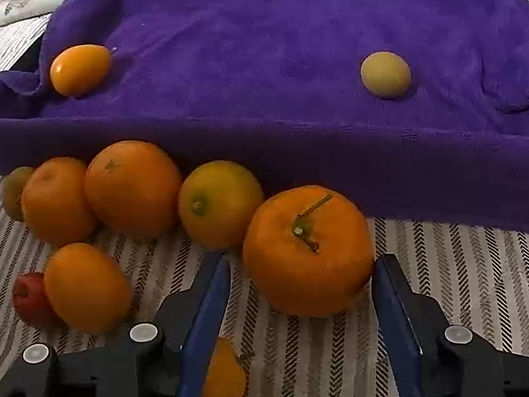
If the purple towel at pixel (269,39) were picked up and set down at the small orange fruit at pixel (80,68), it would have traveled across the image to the left.
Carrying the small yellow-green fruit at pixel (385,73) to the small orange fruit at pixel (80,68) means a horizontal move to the left in the frame.
